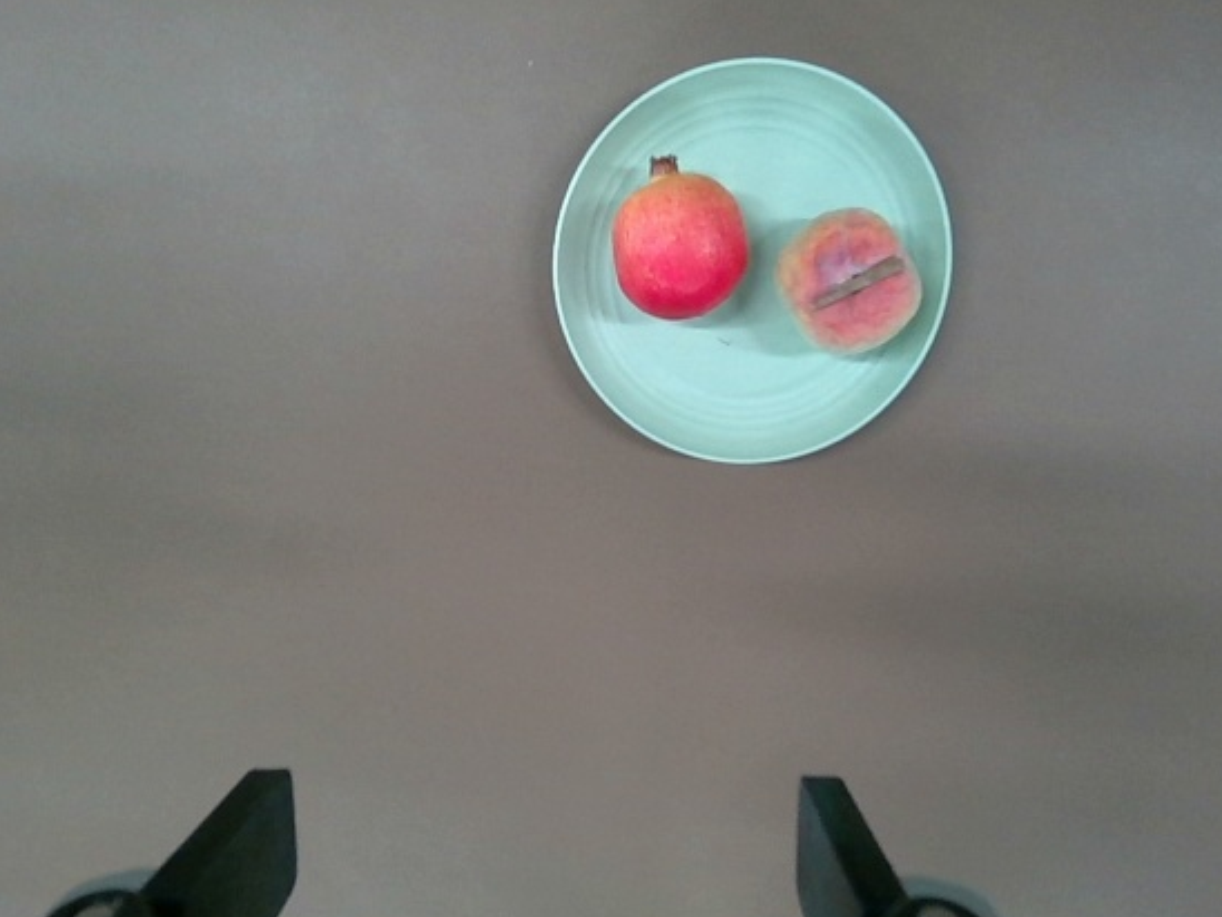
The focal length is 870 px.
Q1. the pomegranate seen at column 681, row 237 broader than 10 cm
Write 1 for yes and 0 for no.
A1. 0

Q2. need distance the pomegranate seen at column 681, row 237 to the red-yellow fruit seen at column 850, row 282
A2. 9.2 cm.

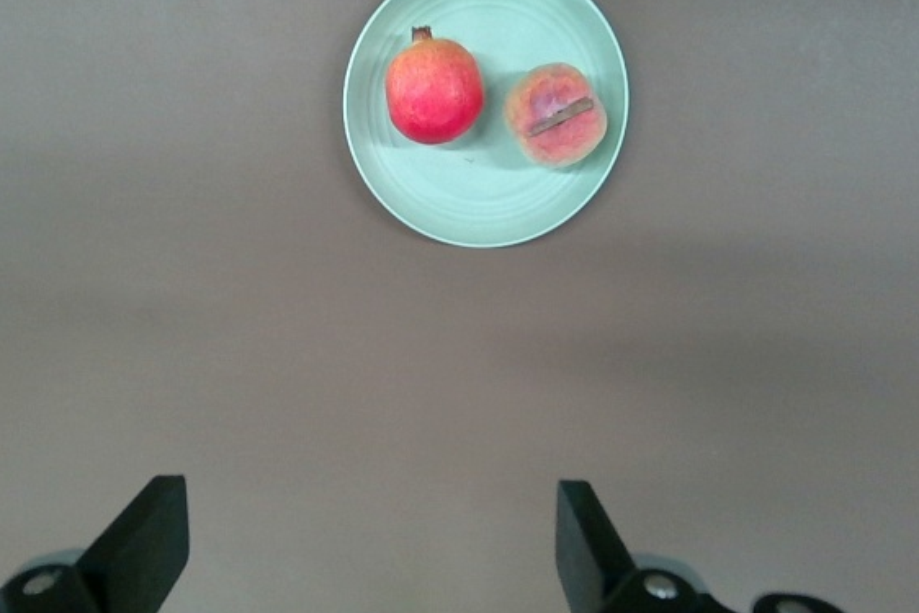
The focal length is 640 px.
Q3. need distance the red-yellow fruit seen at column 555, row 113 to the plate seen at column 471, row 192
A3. 10.5 cm.

